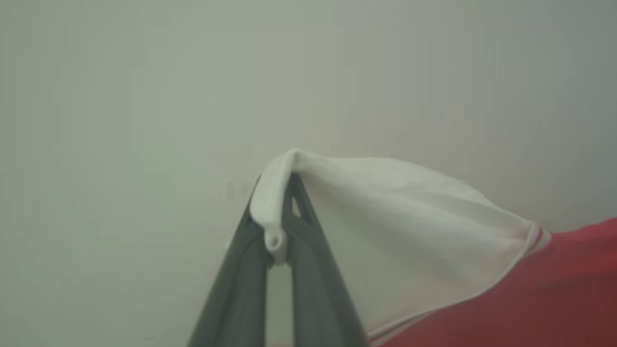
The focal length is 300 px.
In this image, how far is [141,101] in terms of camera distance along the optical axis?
10.74 inches

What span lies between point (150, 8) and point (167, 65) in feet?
0.170

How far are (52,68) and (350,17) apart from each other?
28.6cm

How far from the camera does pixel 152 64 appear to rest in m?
0.262

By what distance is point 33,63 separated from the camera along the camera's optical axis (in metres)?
0.237

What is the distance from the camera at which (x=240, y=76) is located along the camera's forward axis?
28.2cm

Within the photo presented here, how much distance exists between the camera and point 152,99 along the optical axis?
27.3 cm

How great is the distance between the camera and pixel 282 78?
0.293 m

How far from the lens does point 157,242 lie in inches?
12.13

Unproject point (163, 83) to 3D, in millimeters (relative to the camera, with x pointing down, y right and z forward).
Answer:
(-87, -139, 270)

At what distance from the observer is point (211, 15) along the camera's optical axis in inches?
10.32

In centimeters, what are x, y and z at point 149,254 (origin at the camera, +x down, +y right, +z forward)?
(8.7, -17.0, 30.7)

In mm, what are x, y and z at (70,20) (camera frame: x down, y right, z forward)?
(-137, -212, 236)

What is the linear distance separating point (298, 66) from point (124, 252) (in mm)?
266

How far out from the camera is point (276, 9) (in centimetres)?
27.3
